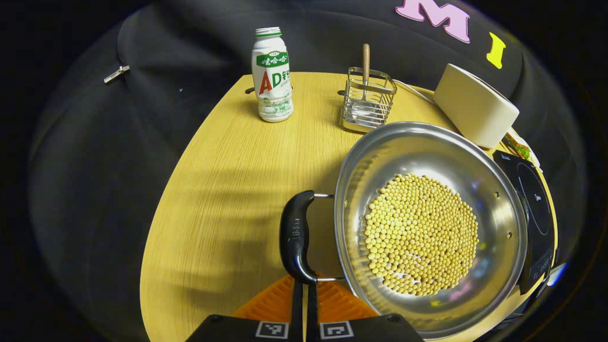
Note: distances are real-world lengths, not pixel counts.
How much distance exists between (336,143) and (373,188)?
10.7 cm

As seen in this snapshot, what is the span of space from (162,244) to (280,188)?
184mm

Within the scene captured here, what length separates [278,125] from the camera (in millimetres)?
317

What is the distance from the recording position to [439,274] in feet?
0.464

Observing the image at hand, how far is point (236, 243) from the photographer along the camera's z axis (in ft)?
0.599

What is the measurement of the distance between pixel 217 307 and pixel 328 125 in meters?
0.344

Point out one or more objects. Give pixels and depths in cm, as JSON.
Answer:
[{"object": "pot", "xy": [428, 226], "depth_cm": 18.7}]

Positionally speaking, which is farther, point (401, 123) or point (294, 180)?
point (294, 180)

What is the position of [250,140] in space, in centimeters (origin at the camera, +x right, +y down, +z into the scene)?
(-8.7, -5.6, 29.1)

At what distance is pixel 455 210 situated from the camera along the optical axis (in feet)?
0.645

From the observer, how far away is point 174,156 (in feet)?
2.031

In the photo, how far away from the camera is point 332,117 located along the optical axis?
33.6 cm

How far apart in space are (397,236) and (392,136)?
13.1cm

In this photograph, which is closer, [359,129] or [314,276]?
[314,276]

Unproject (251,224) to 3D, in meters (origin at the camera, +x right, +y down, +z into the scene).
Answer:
(-0.060, 0.069, 0.198)

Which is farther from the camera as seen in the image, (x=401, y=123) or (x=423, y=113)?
(x=423, y=113)

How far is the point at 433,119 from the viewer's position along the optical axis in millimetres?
364

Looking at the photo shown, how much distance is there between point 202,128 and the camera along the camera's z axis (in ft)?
1.049
